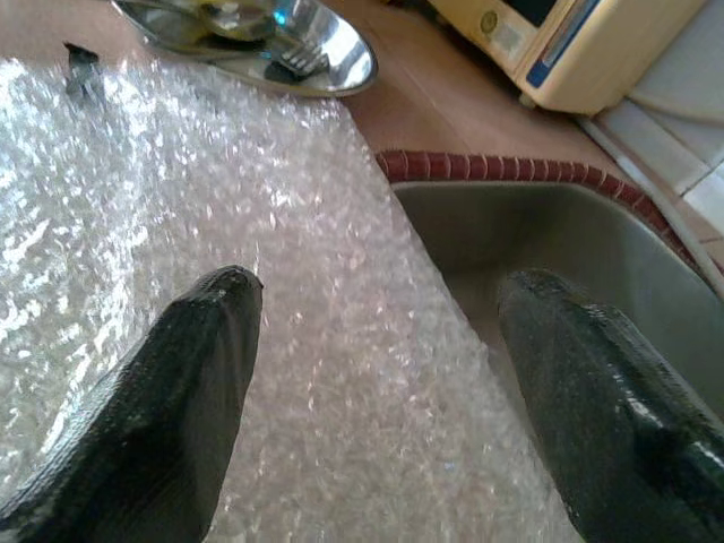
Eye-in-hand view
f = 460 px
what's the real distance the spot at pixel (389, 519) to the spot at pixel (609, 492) 7.2 cm.
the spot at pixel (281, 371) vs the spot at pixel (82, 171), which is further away The spot at pixel (82, 171).
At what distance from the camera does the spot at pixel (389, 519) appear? 12.0 cm.
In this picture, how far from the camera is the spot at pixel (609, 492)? 6.4 cm.
